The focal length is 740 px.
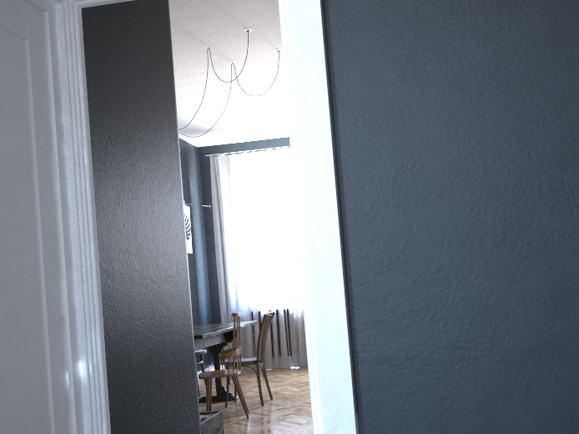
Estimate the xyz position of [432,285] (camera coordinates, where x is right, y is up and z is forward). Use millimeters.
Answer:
(313, -149, 1598)

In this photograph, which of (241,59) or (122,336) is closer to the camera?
(122,336)

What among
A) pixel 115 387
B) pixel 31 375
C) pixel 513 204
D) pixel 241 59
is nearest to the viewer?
pixel 513 204

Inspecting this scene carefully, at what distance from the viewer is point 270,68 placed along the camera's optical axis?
673 centimetres

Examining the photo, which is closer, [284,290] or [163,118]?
[163,118]

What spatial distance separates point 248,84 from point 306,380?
3.18 m

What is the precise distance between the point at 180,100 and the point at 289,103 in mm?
6132

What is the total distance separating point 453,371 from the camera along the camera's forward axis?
157cm

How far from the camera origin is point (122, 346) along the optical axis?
122 inches

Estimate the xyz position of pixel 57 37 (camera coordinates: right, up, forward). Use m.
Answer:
(-0.86, 0.67, 2.85)

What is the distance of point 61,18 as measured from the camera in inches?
112

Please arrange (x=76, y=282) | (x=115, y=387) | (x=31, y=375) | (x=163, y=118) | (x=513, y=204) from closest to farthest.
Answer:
(x=513, y=204) < (x=31, y=375) < (x=76, y=282) < (x=115, y=387) < (x=163, y=118)

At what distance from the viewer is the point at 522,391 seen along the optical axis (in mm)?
1540

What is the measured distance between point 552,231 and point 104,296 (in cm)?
196

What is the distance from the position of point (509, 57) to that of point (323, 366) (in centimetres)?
79

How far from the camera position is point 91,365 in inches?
108

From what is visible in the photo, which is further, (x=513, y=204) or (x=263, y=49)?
(x=263, y=49)

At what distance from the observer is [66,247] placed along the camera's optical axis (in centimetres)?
275

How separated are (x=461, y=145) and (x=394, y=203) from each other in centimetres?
19

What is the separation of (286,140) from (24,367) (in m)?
7.38

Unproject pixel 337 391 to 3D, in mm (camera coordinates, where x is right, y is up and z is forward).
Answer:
(105, -382, 1598)

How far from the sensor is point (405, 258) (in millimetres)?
1616

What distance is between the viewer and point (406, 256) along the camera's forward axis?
1.62m
